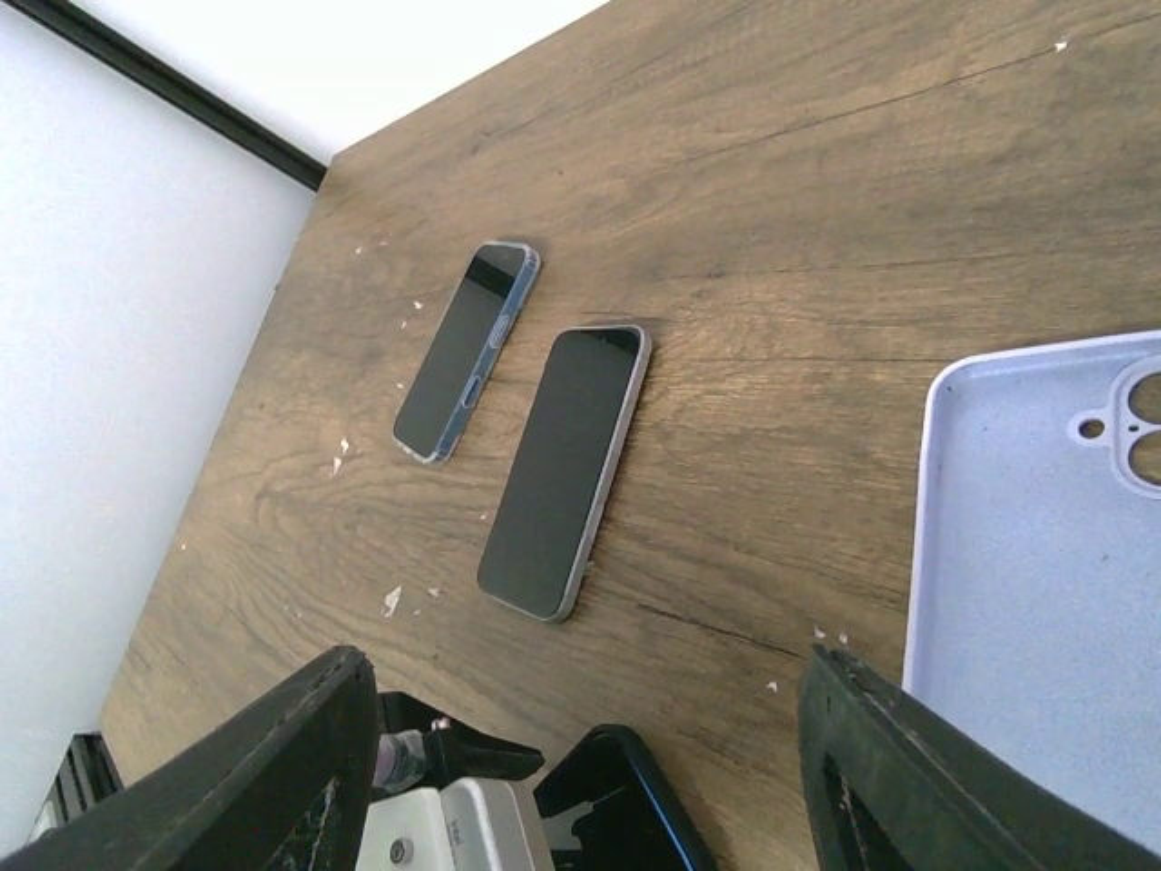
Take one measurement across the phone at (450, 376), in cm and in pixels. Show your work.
Real size ≈ 15.1 cm
Edge pixels: (413, 456), (515, 243)
Size in pixels = √((515 − 413)² + (456 − 243)²) = 236 px
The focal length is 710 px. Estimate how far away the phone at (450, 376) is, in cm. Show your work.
Distance from the camera = focal length × real size / size in pixels = 710 × 15.1 / 236 = 45.4 cm
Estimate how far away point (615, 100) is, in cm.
45.5
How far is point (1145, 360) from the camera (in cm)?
19.7
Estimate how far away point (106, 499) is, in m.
0.798
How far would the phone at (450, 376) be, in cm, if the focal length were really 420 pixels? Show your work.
Distance from the camera = focal length × real size / size in pixels = 420 × 15.1 / 236 = 26.9 cm
